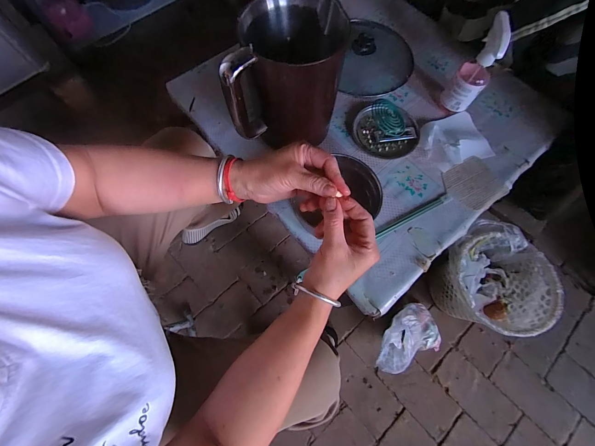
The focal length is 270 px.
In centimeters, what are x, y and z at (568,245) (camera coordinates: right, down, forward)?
(90.4, 7.4, 89.7)

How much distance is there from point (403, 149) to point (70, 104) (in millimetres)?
1257

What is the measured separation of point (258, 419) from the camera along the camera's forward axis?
29.6 centimetres

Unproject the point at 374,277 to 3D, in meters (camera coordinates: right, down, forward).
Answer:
(0.138, 0.096, 0.480)

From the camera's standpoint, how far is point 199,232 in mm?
850

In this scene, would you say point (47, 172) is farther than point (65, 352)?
Yes

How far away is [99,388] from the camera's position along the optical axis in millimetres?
220

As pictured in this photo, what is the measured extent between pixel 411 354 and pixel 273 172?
633 mm

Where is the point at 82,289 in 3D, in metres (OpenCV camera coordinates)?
(-0.193, 0.060, 0.241)

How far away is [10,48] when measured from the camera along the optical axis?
2.646ft

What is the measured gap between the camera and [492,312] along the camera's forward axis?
28.28 inches

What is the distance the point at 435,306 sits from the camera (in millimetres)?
854

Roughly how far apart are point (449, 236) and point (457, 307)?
1.155 ft

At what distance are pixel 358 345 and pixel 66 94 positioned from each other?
1.413m

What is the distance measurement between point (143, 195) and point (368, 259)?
0.938 ft

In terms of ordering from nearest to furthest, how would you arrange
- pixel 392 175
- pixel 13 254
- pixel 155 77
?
pixel 13 254
pixel 392 175
pixel 155 77

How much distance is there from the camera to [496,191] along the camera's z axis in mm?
550

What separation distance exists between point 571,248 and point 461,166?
27.03 inches

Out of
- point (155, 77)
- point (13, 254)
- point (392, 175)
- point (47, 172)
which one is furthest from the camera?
point (155, 77)

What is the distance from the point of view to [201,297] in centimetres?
86.9

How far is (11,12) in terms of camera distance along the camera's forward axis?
1047 mm

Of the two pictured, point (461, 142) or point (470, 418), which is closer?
point (461, 142)

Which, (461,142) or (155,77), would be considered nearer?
(461,142)
